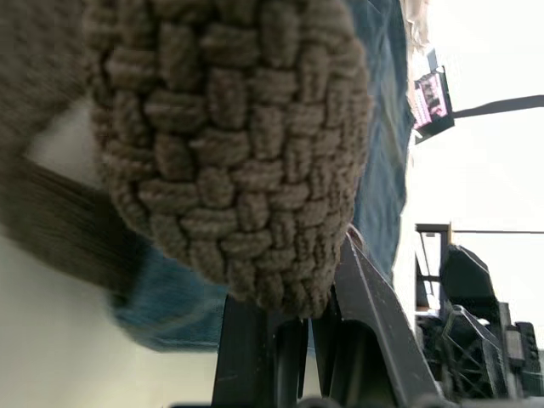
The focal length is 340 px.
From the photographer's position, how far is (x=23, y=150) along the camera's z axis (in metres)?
0.086

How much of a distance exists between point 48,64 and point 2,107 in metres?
0.017

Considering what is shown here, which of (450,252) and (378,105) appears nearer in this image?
(450,252)

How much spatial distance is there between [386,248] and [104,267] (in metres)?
0.400

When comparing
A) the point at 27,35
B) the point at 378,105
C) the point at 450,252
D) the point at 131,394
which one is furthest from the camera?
the point at 378,105

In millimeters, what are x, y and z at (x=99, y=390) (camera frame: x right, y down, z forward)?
(-54, 58, 103)

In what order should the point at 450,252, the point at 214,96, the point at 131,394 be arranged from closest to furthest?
the point at 214,96, the point at 131,394, the point at 450,252

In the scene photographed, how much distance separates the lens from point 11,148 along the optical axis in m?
0.084

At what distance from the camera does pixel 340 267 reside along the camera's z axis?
0.231ft

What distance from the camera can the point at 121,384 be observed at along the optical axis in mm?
110

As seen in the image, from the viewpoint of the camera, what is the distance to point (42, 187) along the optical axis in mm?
90

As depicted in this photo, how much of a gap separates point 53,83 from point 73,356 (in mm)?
77

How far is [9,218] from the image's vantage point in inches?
3.39

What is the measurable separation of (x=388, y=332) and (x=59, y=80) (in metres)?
0.101

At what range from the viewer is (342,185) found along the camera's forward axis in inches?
2.23

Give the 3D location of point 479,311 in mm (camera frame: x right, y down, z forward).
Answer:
(140, 72, 223)

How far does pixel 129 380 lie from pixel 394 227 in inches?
17.45

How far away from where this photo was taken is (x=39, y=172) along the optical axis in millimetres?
89

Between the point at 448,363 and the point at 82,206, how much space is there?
23.2cm

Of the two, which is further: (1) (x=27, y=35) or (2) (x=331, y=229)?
(1) (x=27, y=35)

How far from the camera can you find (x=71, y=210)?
0.318ft

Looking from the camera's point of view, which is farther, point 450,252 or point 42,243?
point 450,252

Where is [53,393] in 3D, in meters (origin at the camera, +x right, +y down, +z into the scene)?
(-0.060, 0.052, 0.091)
